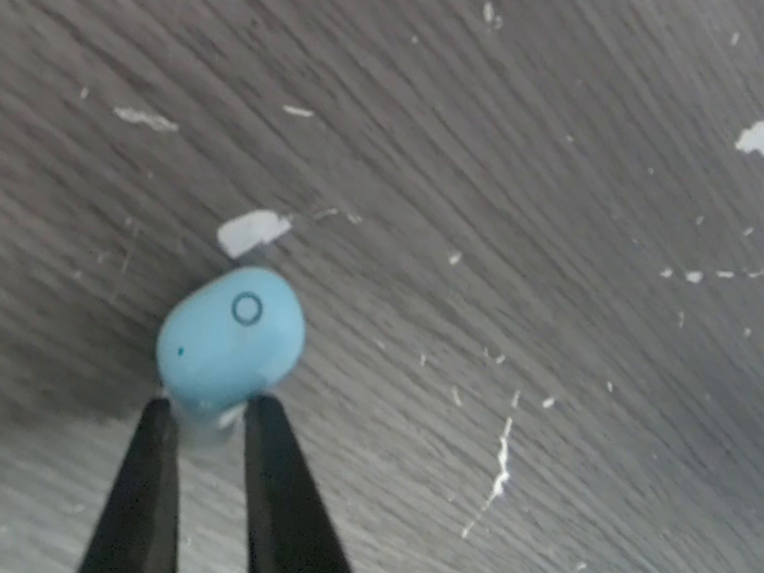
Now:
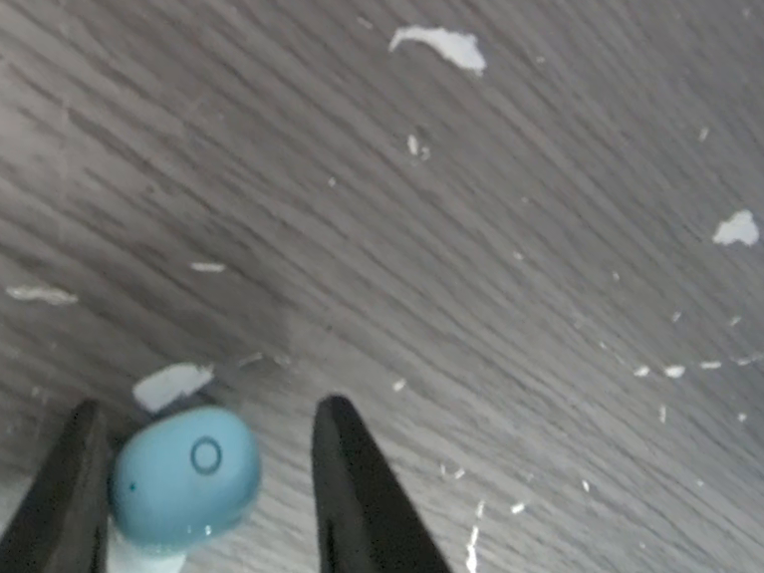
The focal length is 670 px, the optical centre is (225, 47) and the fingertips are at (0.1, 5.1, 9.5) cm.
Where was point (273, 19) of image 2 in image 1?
out of view
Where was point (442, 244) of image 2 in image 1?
[505, 117]
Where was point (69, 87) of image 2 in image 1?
out of view
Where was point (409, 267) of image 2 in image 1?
[474, 137]
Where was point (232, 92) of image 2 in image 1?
out of view
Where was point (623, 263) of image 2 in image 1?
[657, 159]
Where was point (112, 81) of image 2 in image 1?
out of view
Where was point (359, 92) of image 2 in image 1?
out of view
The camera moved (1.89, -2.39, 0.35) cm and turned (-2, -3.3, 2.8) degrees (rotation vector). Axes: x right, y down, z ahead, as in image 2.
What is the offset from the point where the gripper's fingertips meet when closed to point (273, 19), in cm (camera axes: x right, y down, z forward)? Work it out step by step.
In image 1: out of view, so can't triangulate
Depth ~ 8.6 cm
Right of the camera = (x - centre x) * depth / focal length = (273 - 225) * 8.6 / 670 = 0.6 cm
Down from the camera = (y - centre y) * depth / focal length = (19 - 47) * 8.6 / 670 = -0.4 cm
From the fingertips = (right, down, depth) - fingertips = (0.6, -0.4, 8.6) - (0.1, 5.1, 9.5) = (0.5, -5.5, -0.9) cm
Would closing now pinch that exact spot? no
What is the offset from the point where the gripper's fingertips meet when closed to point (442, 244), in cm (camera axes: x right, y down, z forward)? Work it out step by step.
In image 1: (505, 117)
Lens distortion: small
With the camera's turn undone = (505, 117) rotated by (2, 3.3, -2.8) degrees = (553, 80)
Shift in y = 80 - 244 = -164 px
Pixels from centre = 80 - 47 = 33 px
Depth = (focal length * move down - pixels from centre * move ahead) / shift = (670 * (-2.39) - 33 * 0.35) / (-164) = (-1601.3 - 11.55) / (-164) = -1612.85 / (-164) = 9.8 cm
Right of the camera ~ 3.2 cm
Down from the camera ~ 2.7 cm
From the fingertips = (right, down, depth) - fingertips = (3.2, 2.7, 9.8) - (0.1, 5.1, 9.5) = (3.1, -2.4, 0.3) cm
Would closing now pinch that exact spot? no
